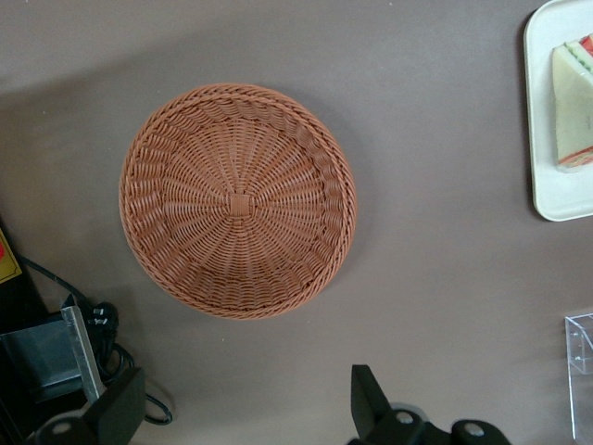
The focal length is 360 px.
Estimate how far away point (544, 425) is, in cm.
55.9
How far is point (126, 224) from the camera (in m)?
0.446
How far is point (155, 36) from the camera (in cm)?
44.3
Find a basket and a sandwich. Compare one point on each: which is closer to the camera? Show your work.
Basket: pixel (237, 198), depth ≈ 48.2 cm
Sandwich: pixel (574, 107), depth ≈ 41.9 cm
Comparison: 41.9 < 48.2
Closer to the camera: sandwich
